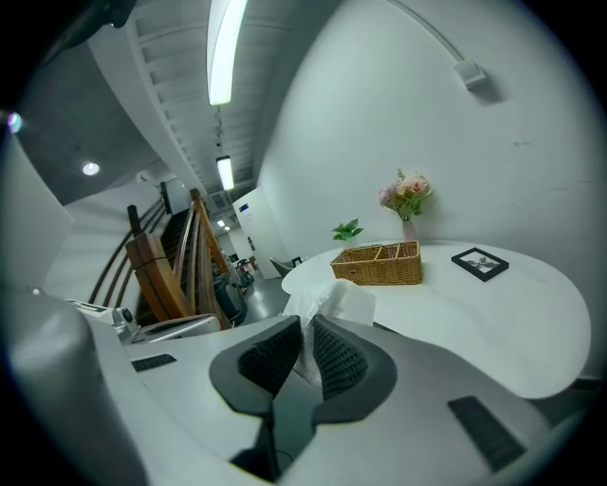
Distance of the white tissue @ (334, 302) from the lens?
11.4 centimeters
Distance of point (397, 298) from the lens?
35.0 centimeters
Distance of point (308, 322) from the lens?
10.3 centimeters
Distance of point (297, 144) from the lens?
118.2 centimeters
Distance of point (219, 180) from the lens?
292.3 centimeters
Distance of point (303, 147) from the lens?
112.2 centimeters
